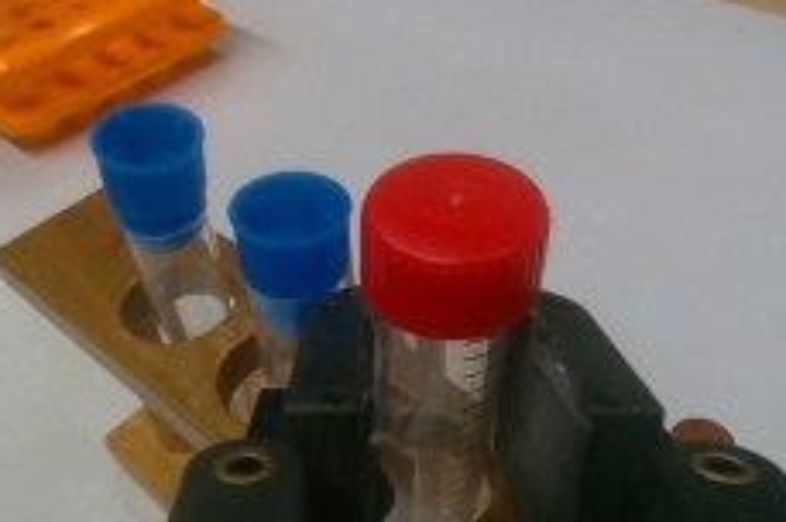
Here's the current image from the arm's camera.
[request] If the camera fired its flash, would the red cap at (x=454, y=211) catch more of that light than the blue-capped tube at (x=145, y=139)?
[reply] Yes
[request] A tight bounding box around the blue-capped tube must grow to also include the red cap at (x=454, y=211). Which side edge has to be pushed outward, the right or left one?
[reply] Right
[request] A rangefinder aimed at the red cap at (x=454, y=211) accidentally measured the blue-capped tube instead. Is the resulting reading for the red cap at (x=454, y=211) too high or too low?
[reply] Too high
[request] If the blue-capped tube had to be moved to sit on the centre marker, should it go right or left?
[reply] Right
